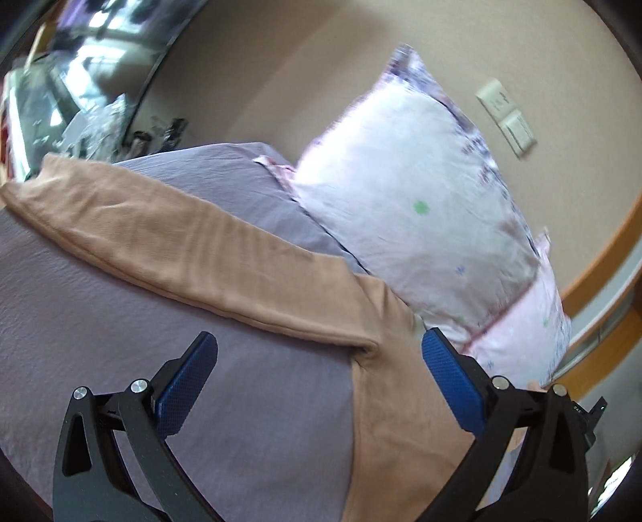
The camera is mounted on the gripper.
Please tell me the depth of the lilac bed sheet at (241, 402) as seen from the camera. 0.139 m
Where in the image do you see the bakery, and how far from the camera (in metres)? I can't tell, because I don't see any bakery.
what depth is the tan long-sleeved shirt at (401, 402) at 0.246 m
What distance separates the surface at (319, 370) from the surface at (377, 239)? 0.219 m
Is it the case that the surface at (163, 349) lies farther from the camera than the surface at (133, 212)? nope
